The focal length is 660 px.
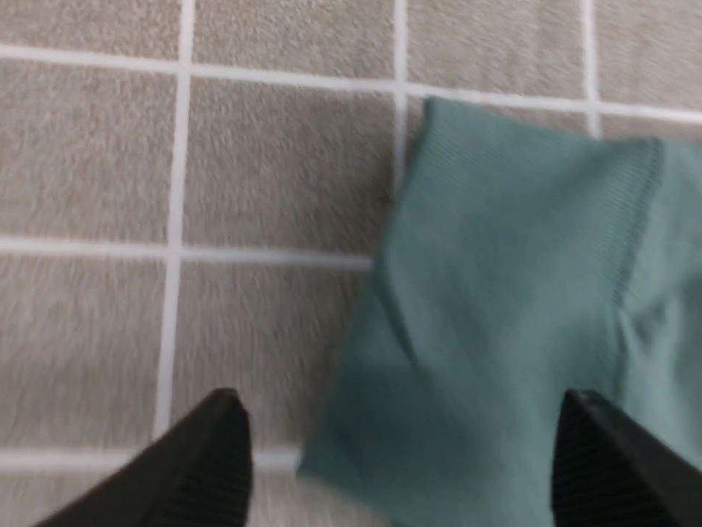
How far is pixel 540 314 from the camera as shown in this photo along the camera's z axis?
145 millimetres

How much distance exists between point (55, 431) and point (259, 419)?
39 mm

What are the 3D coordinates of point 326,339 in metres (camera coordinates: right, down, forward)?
(-0.005, 0.016, 0.142)

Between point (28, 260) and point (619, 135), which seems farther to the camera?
point (619, 135)

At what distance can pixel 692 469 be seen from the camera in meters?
0.09

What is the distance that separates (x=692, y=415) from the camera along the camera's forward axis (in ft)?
0.49

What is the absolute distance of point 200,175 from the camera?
0.15 m

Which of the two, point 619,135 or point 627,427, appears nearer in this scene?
point 627,427

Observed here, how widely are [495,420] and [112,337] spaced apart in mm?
81

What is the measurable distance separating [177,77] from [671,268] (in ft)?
0.40

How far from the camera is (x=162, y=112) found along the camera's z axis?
0.484ft

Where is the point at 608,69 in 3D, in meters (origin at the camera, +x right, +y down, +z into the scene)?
(0.064, -0.048, 0.162)

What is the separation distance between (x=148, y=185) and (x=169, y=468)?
0.241ft

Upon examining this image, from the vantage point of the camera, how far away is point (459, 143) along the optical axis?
155 millimetres

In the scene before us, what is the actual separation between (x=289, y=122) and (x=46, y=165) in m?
0.05

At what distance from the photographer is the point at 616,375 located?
14.7 cm

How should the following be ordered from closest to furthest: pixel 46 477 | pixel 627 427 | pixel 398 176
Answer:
pixel 627 427 → pixel 46 477 → pixel 398 176

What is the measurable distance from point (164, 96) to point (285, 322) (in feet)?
0.18

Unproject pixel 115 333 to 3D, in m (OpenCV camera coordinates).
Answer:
(-0.048, 0.014, 0.138)

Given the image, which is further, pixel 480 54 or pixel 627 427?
pixel 480 54

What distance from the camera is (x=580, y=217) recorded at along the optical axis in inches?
6.01

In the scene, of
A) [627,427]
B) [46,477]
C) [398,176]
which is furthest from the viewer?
[398,176]

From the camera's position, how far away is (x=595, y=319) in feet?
0.49
